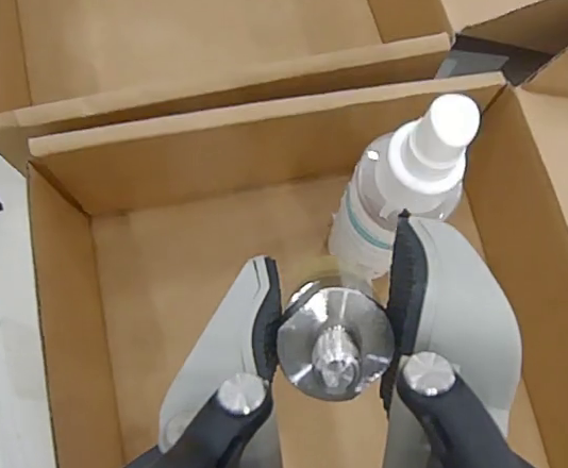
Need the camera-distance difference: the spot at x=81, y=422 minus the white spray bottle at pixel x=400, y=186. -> roughly 4.0 cm
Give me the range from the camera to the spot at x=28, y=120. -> roughly 22.0 cm
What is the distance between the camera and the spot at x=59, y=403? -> roughly 18.9 cm
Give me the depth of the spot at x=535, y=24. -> roughly 22.7 cm
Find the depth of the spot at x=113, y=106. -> roughly 22.5 cm
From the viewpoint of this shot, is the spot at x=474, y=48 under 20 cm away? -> no
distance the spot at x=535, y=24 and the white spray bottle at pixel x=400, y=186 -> roughly 12.9 cm
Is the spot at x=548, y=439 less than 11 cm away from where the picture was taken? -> no
